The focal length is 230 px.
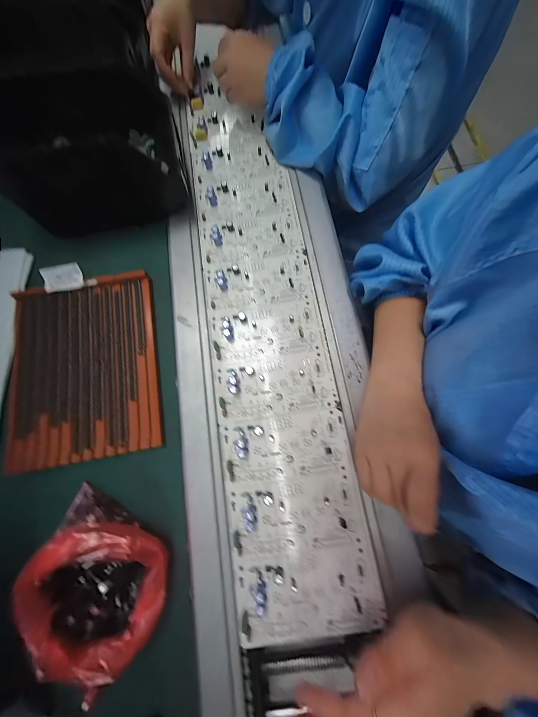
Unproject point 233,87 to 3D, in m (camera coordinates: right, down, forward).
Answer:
(-0.056, -0.427, 0.366)

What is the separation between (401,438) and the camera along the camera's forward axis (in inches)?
8.02

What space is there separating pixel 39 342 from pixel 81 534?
0.790ft

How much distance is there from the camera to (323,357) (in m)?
0.312

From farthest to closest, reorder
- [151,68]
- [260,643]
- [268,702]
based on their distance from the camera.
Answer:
[151,68], [268,702], [260,643]

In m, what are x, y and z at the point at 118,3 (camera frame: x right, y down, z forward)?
(-0.258, -0.609, 0.398)

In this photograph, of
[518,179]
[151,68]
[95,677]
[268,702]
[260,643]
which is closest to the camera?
[518,179]

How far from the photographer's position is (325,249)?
342 mm

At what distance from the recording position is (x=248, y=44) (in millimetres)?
321

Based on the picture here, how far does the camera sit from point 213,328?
1.079ft

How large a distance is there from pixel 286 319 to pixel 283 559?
0.948 ft

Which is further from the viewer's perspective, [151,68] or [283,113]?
[151,68]

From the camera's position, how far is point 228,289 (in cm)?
34.1

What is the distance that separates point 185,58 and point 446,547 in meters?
0.808

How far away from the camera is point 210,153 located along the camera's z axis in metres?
0.397

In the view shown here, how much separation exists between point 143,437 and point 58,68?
0.471m

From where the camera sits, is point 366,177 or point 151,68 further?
point 151,68

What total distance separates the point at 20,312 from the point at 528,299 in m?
0.535

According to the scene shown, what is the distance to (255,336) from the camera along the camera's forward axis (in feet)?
1.063

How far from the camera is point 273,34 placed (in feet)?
1.482

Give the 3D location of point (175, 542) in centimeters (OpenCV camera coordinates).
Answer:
(-10.6, 20.9, 26.3)

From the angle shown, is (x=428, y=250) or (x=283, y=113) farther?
(x=283, y=113)

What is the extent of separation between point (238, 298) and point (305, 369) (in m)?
0.141
